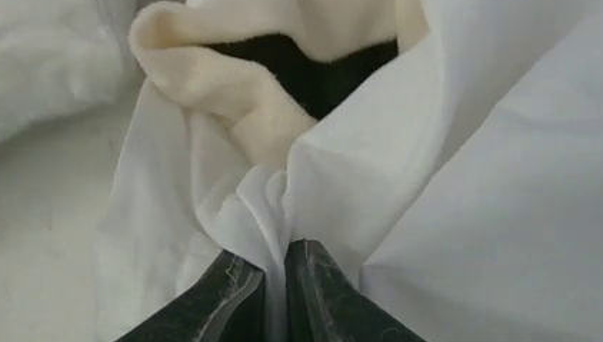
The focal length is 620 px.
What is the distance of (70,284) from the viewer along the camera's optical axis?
0.404 m

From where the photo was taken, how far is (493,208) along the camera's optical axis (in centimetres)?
19.2

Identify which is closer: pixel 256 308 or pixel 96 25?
pixel 256 308

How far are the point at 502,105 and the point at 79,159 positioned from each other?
291 millimetres

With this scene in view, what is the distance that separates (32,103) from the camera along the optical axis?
0.254 metres

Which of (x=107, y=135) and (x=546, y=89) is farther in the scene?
(x=107, y=135)

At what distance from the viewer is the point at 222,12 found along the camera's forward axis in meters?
0.223

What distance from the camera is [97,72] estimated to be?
243mm

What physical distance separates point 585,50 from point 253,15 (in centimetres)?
11.4

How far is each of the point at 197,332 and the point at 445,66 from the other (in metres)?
0.138

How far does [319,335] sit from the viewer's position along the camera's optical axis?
0.087 metres

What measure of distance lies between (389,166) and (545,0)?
0.083 meters

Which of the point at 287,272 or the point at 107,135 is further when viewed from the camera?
the point at 107,135

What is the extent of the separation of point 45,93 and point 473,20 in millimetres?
168

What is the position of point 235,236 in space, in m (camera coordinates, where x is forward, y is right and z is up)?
(0.133, -0.014, -0.014)

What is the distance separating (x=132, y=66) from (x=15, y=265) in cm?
24.7

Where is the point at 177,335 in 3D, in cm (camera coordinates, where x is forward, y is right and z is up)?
(8.5, -1.7, -2.3)

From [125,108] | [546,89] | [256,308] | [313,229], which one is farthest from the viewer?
[125,108]

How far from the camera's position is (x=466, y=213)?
19.0 cm

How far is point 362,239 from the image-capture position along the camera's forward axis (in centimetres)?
17.6

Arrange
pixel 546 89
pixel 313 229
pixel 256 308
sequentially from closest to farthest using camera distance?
pixel 256 308, pixel 313 229, pixel 546 89

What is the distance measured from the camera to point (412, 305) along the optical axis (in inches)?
7.07

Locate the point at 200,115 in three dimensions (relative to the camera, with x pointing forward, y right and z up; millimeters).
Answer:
(229, -37, 20)
